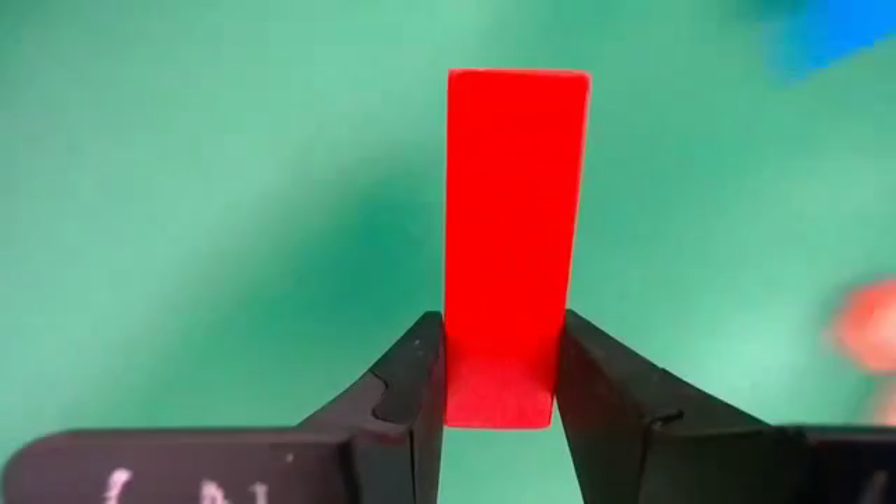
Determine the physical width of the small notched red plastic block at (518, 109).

The small notched red plastic block at (518, 109): about 24mm.

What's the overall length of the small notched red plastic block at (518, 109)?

Maybe 74mm.

